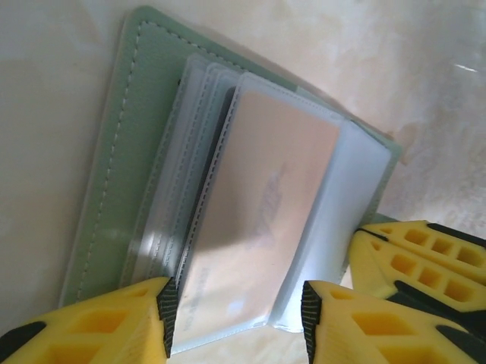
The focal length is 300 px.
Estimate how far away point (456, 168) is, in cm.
26.0
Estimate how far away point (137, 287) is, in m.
0.08
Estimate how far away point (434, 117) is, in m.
0.20
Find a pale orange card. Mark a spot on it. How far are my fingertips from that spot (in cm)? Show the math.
Where the fingertips would meet: at (240, 293), depth ≈ 9.4 cm
Pale orange card: at (276, 157), depth ≈ 10.5 cm
Ahead = object depth - fingertip depth = 10.5 - 9.4 = 1.1 cm
Right of the fingertips ≈ 1.3 cm
Down from the fingertips ≈ -4.4 cm
Distance = sqrt(ahead^2 + right^2 + down^2) = sqrt(1.1^2 + 1.3^2 + (-4.4)^2) = 4.7 cm
